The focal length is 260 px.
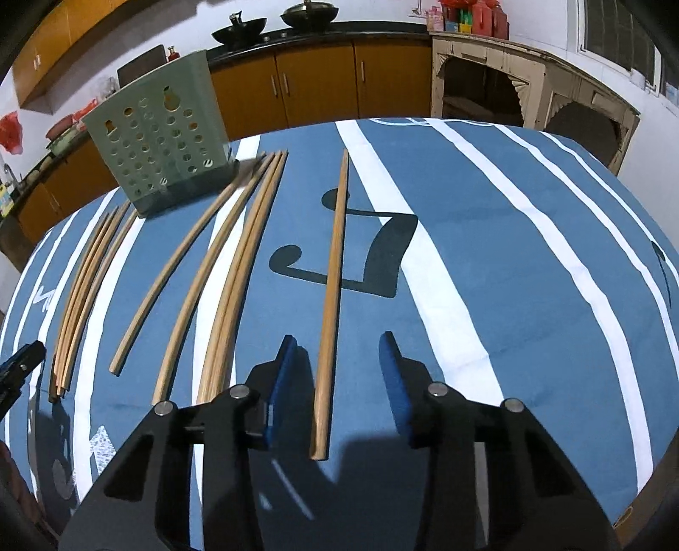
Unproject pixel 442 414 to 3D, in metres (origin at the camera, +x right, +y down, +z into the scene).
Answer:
(0.030, 0.041, 0.065)

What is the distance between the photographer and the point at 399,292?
15.1cm

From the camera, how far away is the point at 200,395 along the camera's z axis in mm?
113

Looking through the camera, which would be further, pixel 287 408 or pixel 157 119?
pixel 157 119

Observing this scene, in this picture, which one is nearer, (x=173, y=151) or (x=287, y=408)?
(x=287, y=408)

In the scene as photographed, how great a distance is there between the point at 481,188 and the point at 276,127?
4.331ft

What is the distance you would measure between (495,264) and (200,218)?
23.9cm

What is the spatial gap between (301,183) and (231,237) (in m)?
0.083

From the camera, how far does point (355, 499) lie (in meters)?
0.084

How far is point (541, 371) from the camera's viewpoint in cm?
10.8

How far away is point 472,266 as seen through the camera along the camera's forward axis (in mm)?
158

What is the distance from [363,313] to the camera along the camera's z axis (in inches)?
5.69

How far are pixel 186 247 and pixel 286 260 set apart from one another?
93mm

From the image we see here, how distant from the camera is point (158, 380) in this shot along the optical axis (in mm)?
118

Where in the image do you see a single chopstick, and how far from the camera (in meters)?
(333,271), 0.159 meters

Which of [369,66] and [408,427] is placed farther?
[369,66]

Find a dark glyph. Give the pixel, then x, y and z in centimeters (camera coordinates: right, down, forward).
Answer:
[387, 255], at (3.1, -1.3, 16.9)

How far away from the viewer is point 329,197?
21.3 cm

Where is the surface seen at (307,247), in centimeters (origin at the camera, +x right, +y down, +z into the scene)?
(-2.2, -1.9, 17.9)
